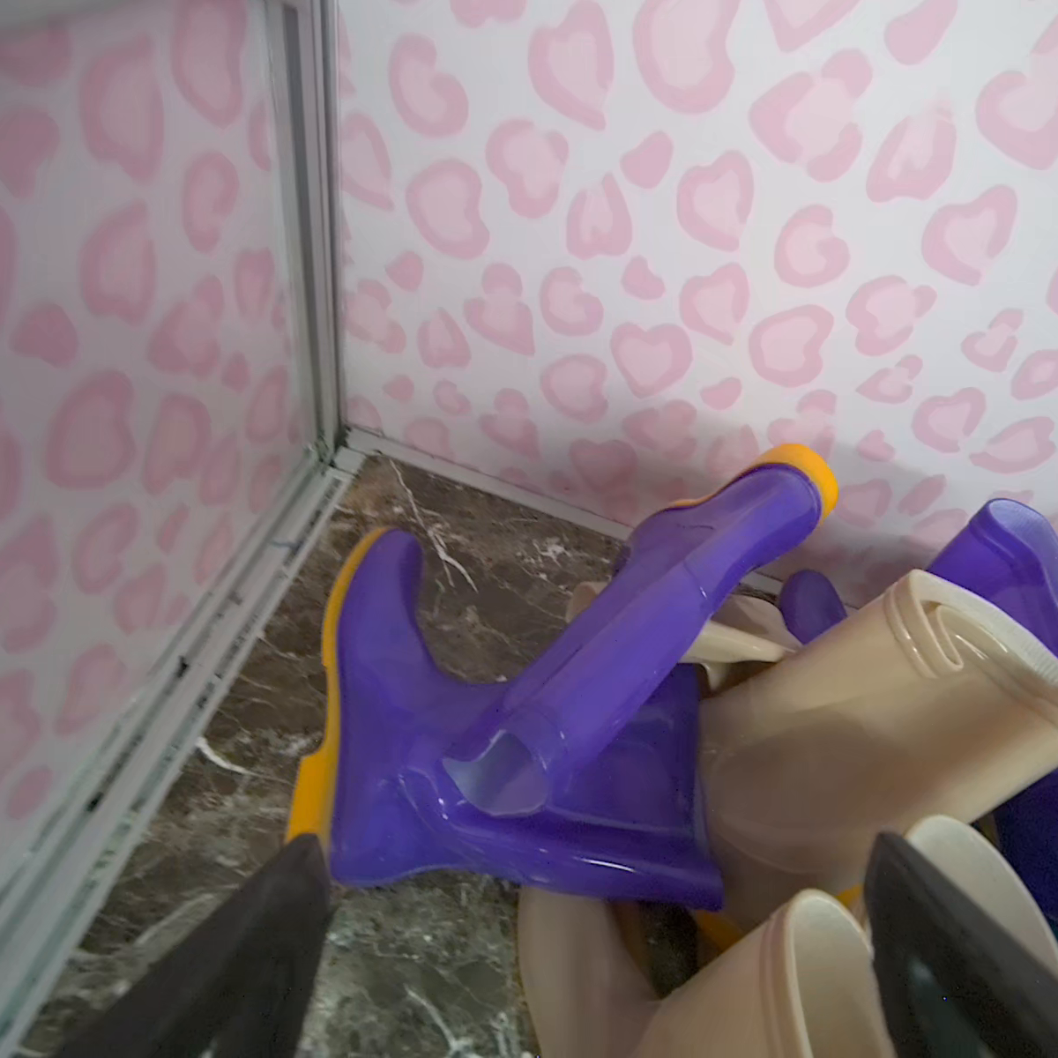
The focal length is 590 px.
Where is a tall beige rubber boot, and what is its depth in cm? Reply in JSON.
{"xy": [926, 707], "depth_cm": 33.2}
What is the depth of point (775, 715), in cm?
39.6
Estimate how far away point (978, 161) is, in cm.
39.4
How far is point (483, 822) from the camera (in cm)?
36.2
